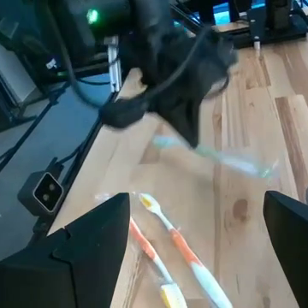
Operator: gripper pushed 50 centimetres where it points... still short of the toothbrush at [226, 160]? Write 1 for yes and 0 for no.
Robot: 0
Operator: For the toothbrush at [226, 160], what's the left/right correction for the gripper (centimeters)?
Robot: Right 5.9 centimetres
